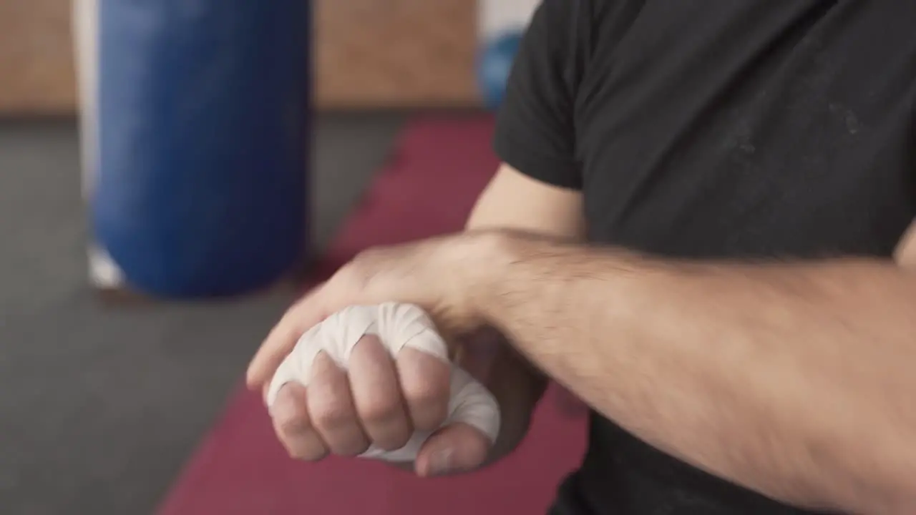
Of the surface at <822, 303> and the surface at <627, 212>, the shallower in depth is the surface at <822, 303>.
The distance separating the surface at <409, 288> and the white hand wrap located at <394, 339> is roughly 49 mm.
Along the camera's viewing axis, the white hand wrap located at <394, 339> is 632 mm out.
